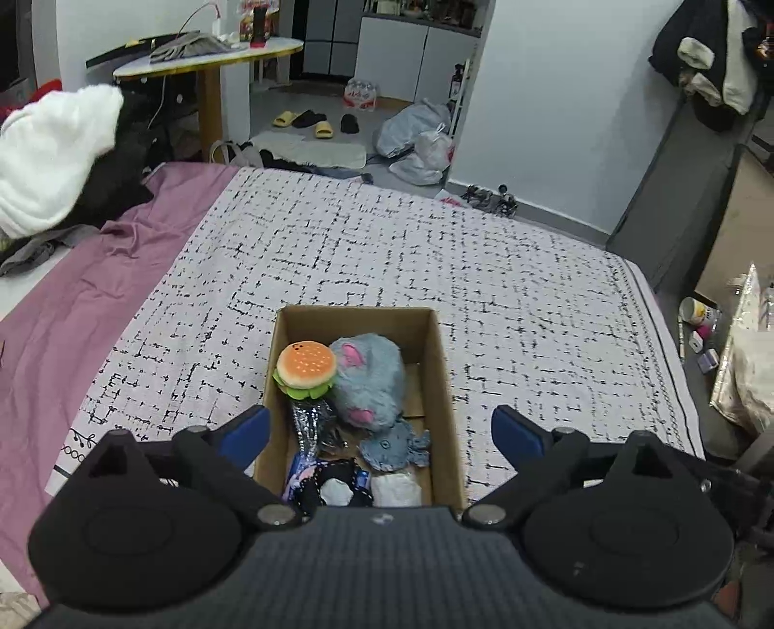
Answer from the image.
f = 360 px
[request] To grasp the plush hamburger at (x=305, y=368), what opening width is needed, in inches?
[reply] around 2.0 in
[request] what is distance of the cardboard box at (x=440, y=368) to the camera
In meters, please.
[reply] around 0.320 m
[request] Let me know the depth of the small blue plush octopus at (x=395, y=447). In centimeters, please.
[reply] around 33.0 cm
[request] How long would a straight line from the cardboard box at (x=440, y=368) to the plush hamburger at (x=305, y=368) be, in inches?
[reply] around 4.7 in
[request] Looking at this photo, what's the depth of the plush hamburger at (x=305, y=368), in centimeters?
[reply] around 30.0 cm
